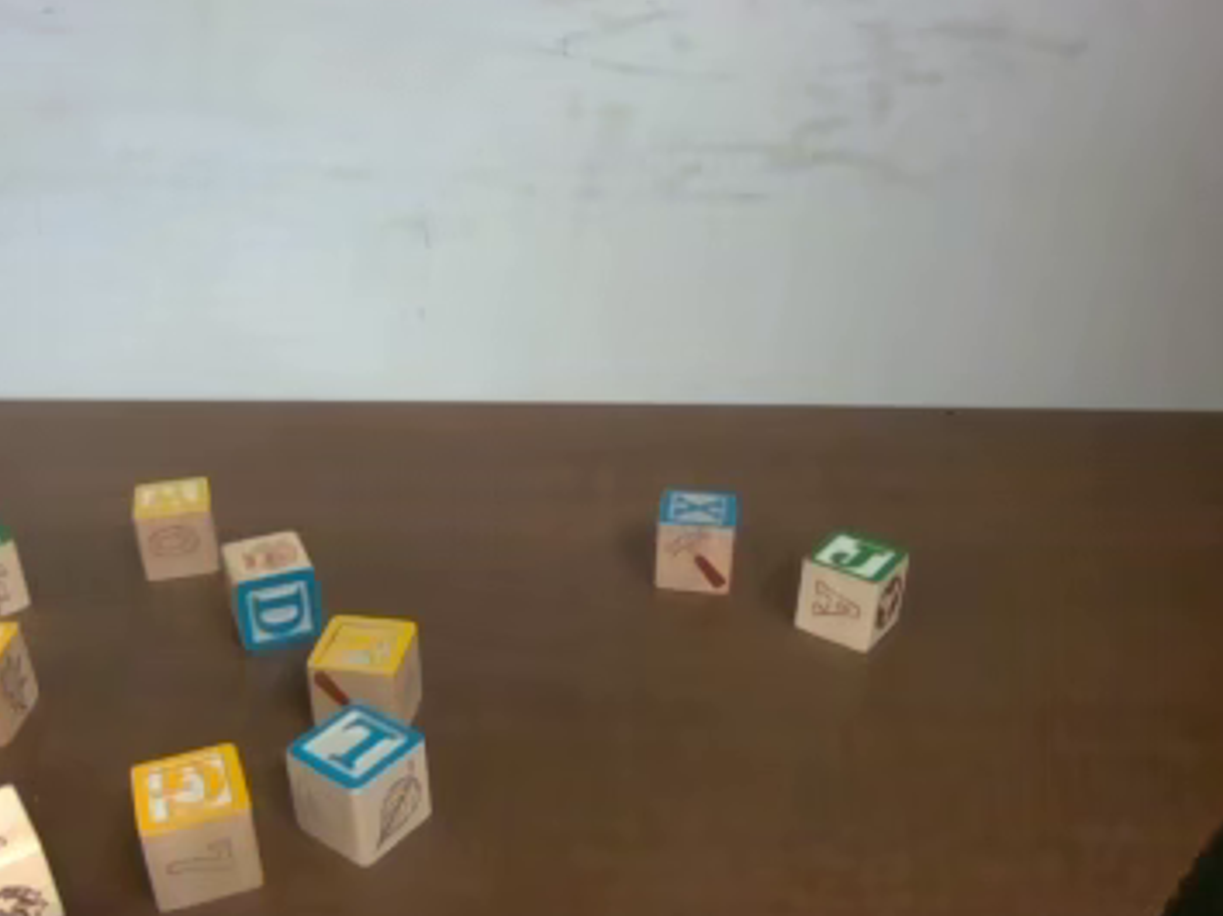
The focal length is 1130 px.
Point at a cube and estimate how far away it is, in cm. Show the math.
Location: (195, 800)
Opposite edges: (178, 755), (213, 896)
Size in the image = √((213 − 178)² + (896 − 755)²) = 145 px
Real size ≈ 4.1 cm
Distance = focal length × real size ÷ size in the image = 1130 × 4.1 ÷ 145 = 32.0 cm
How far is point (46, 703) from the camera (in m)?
0.403
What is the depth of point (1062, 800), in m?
0.354
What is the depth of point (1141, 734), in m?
0.382
